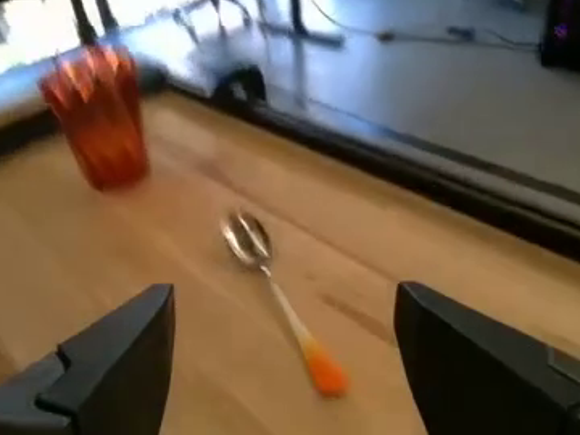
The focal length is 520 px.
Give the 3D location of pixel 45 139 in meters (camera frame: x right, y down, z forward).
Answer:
(-0.292, -0.093, 0.599)

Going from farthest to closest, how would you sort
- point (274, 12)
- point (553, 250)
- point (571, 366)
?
1. point (274, 12)
2. point (553, 250)
3. point (571, 366)

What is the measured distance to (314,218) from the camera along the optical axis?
0.44 metres

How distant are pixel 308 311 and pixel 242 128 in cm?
28.4

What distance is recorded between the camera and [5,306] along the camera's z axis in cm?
37.6

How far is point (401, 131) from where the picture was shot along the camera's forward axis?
242.3 cm

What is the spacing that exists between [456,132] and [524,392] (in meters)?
2.44

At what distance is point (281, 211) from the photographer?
44.6 cm

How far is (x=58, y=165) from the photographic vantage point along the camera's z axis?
54.6cm

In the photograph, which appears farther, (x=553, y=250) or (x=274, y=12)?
(x=274, y=12)

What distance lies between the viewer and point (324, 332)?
338 mm

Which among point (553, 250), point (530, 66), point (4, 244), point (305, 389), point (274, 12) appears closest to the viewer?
point (305, 389)

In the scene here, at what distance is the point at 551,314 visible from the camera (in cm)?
33.7

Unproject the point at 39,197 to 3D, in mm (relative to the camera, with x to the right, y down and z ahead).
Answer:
(-247, -20, 495)

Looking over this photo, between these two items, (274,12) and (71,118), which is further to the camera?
(274,12)

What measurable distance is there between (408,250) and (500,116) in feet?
7.52

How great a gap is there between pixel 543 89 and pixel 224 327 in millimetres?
2721

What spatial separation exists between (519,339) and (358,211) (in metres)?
0.36

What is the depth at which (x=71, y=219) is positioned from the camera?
18.14 inches

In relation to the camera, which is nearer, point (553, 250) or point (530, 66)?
point (553, 250)

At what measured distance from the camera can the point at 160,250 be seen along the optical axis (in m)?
0.42

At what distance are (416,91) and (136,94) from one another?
8.075 ft

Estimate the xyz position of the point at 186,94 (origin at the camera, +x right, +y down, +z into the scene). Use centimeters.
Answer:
(-13.5, -15.9, 66.5)
